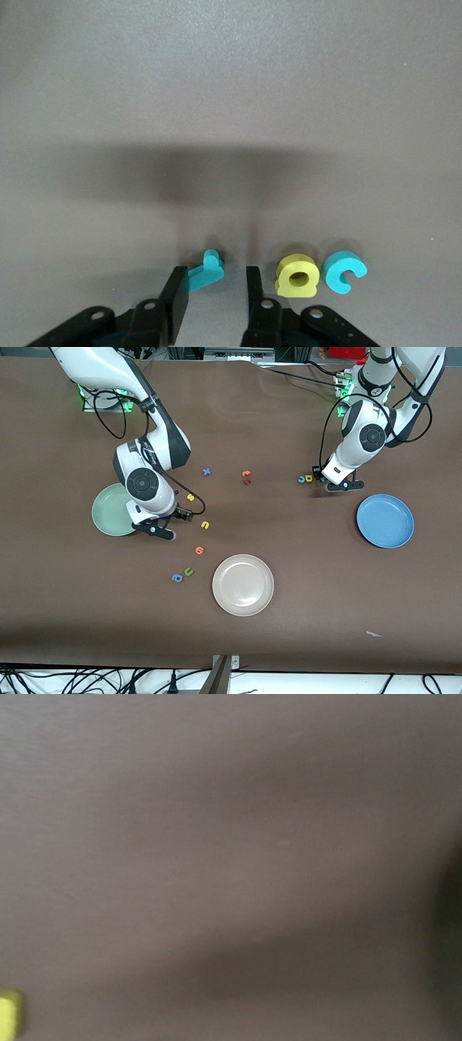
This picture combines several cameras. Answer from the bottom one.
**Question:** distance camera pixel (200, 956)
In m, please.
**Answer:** Roughly 0.225 meters.

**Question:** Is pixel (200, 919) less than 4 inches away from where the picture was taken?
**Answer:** no

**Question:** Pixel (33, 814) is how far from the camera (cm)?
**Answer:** 20.8 centimeters.

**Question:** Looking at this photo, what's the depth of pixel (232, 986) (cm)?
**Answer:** Somewhere near 22.8 centimeters.

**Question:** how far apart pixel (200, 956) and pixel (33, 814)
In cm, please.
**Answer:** The distance is about 8.6 centimeters.

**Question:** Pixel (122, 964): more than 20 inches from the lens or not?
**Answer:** no

